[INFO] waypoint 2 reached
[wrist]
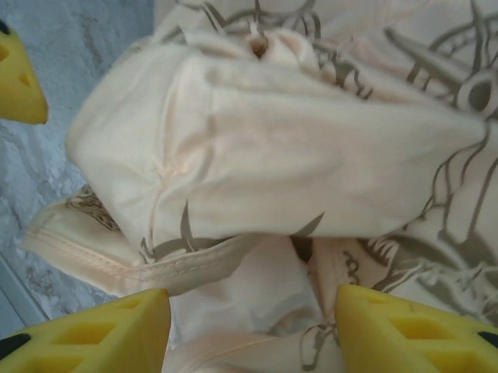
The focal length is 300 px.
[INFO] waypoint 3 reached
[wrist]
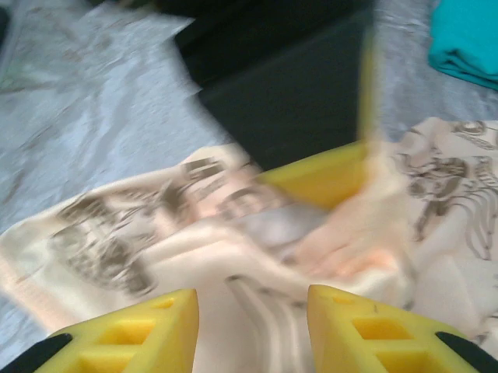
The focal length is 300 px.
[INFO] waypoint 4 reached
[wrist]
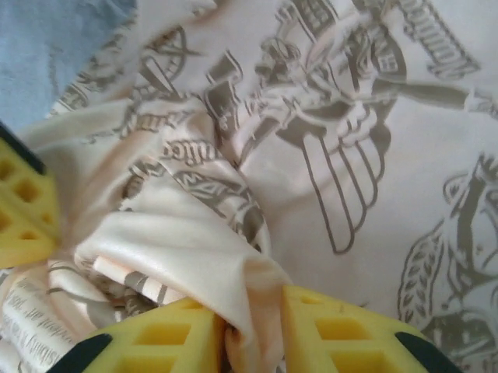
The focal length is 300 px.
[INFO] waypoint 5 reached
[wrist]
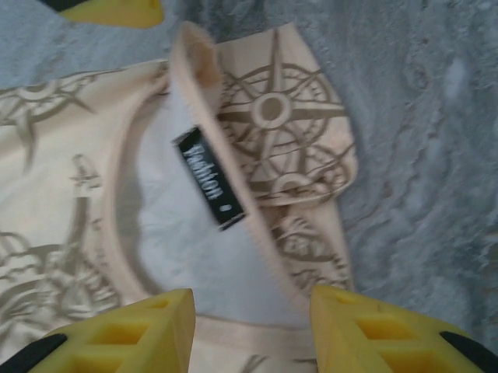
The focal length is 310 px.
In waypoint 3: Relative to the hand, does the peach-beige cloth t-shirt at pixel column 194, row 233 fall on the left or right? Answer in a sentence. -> The side of the gripper that the peach-beige cloth t-shirt at pixel column 194, row 233 is on is the left.
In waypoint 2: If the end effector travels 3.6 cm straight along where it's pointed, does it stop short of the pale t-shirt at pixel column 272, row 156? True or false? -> False
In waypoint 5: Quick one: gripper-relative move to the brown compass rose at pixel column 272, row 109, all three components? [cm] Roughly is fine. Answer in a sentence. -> Along the gripper's own axes, the brown compass rose at pixel column 272, row 109 is offset from the fingertips by 1 cm right, 4 cm up and 11 cm forward.
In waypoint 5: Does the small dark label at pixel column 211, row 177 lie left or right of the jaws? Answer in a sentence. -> The lateral correction needed for the small dark label at pixel column 211, row 177 is to the left.
